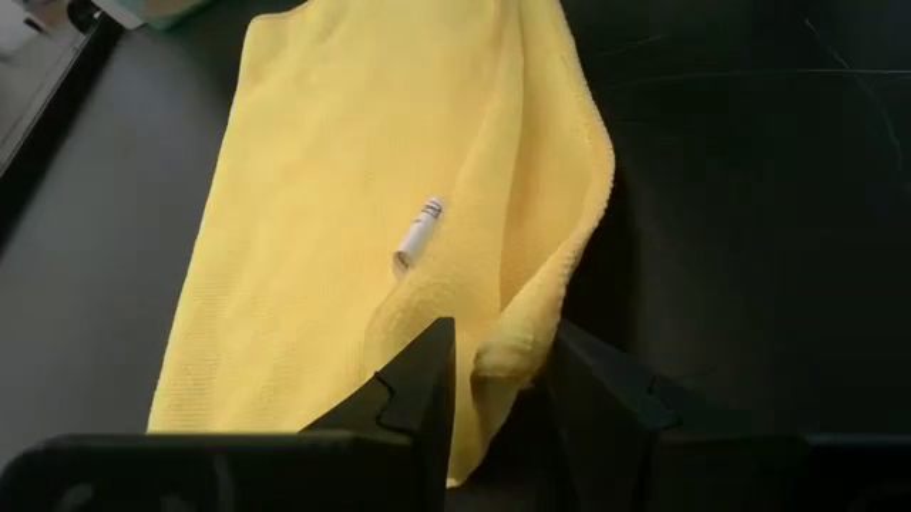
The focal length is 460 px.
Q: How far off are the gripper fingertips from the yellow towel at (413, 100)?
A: 5.8 in
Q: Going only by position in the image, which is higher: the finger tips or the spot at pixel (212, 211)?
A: the spot at pixel (212, 211)
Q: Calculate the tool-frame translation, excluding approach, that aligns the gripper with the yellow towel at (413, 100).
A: left: 1.3 in / up: 2.1 in
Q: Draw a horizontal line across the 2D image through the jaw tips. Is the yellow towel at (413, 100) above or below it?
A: above
